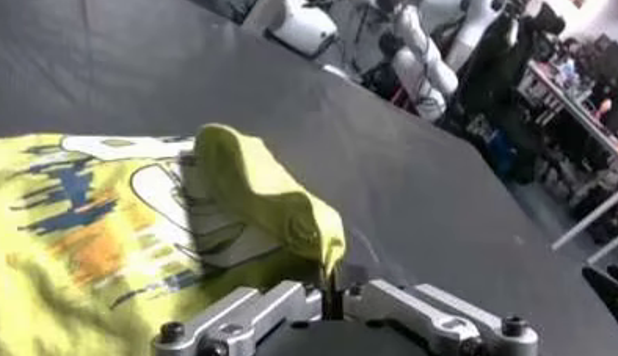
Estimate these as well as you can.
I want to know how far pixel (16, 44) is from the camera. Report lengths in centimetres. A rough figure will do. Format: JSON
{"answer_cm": 34}
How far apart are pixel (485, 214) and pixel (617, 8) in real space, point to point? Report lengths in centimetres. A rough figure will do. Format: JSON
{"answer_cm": 612}
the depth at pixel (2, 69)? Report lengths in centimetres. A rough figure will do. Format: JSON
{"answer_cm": 32}
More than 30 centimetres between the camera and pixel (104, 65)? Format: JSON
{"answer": true}
